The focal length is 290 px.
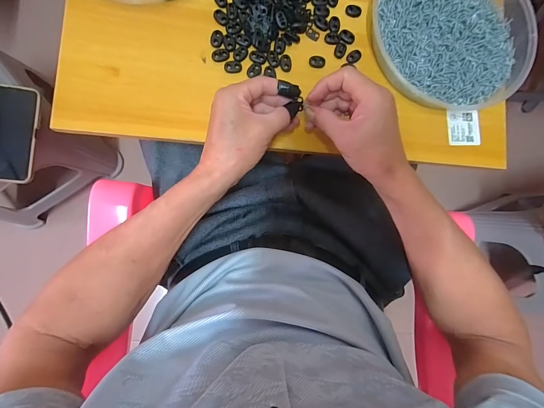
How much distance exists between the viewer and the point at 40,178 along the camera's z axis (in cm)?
78.8

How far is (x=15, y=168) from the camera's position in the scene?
56.5 centimetres

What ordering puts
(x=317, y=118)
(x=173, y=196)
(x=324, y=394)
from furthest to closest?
(x=317, y=118)
(x=173, y=196)
(x=324, y=394)

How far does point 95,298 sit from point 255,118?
0.230 metres

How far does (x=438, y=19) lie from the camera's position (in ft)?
1.300

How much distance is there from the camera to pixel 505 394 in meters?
0.254

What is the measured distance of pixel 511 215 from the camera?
2.454 ft

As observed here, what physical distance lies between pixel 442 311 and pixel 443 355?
0.079 meters

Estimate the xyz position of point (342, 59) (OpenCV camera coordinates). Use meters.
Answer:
(0.094, -0.194, 0.386)

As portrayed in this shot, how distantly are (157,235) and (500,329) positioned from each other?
1.202 feet

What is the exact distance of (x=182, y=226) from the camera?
0.975 ft

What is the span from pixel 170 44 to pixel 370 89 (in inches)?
9.85

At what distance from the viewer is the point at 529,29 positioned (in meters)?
0.394

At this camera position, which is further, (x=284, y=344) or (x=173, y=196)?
(x=173, y=196)

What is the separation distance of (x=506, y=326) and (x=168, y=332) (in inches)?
13.53

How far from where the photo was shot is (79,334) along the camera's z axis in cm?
26.3

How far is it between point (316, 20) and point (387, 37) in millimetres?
96

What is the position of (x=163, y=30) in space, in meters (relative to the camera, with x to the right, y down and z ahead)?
(-0.135, -0.217, 0.353)

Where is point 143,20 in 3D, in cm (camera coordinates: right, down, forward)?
(-15.8, -22.6, 34.9)

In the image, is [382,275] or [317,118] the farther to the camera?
[382,275]

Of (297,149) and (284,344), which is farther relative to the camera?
(297,149)

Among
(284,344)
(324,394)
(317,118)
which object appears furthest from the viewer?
(317,118)

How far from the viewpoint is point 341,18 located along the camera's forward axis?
0.387m
